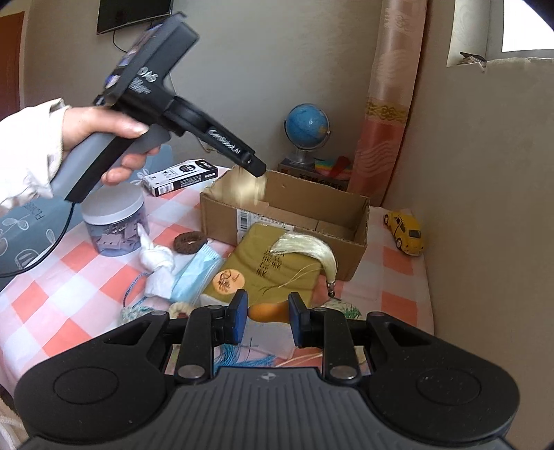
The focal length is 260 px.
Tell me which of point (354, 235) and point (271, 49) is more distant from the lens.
Point (271, 49)

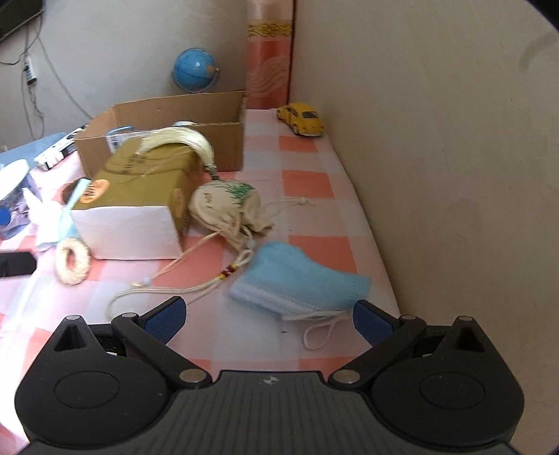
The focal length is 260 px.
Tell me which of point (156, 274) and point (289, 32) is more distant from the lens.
Point (289, 32)

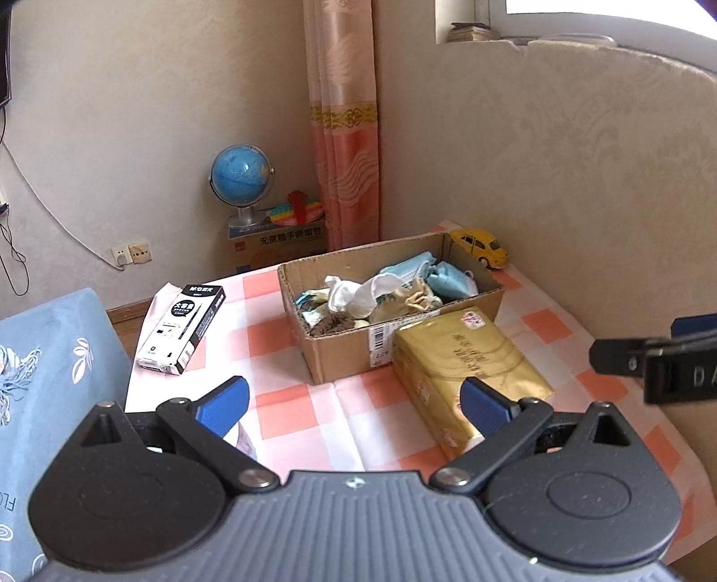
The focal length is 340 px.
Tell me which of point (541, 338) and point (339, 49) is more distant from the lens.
Point (339, 49)

